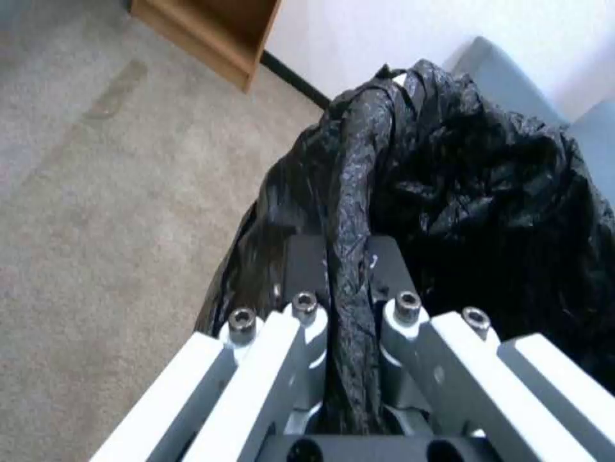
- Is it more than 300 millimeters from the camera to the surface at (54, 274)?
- Yep.
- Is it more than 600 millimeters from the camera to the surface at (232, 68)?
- Yep.
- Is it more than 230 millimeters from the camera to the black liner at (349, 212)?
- Nope.
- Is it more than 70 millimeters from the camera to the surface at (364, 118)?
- Yep.
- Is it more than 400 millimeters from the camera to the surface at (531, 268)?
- Nope.
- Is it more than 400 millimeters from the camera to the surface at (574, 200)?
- Nope.
